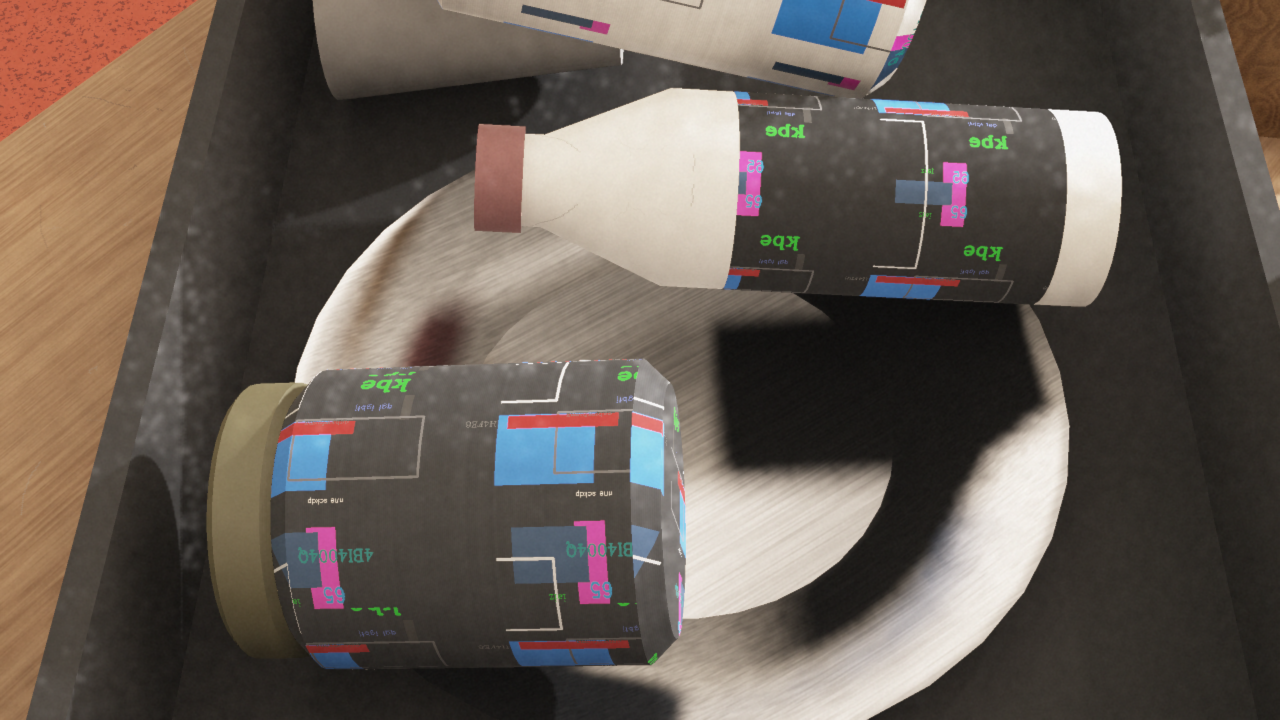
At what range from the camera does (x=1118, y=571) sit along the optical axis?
46.8 centimetres

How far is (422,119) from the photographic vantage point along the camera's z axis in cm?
58.0

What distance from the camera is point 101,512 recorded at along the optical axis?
39.7 centimetres

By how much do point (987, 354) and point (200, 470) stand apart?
227mm

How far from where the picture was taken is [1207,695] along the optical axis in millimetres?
445

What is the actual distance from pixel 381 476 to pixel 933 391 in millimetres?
186

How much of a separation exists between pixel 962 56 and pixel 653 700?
0.915 ft

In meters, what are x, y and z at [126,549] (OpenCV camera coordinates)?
(-0.122, 0.045, 0.404)

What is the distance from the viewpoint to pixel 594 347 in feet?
1.684

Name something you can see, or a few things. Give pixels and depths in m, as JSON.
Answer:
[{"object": "bottle", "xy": [821, 195], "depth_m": 0.456}]

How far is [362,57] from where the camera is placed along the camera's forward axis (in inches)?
21.22

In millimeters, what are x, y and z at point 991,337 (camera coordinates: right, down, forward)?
(104, -7, 499)

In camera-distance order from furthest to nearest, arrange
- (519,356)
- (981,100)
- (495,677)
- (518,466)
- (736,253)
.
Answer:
(981,100) → (519,356) → (736,253) → (495,677) → (518,466)

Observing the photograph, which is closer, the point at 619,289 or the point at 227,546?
the point at 227,546

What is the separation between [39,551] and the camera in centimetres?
47.8

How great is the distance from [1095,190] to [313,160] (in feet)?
0.845

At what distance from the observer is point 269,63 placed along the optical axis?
0.541m

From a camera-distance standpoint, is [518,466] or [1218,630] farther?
[1218,630]
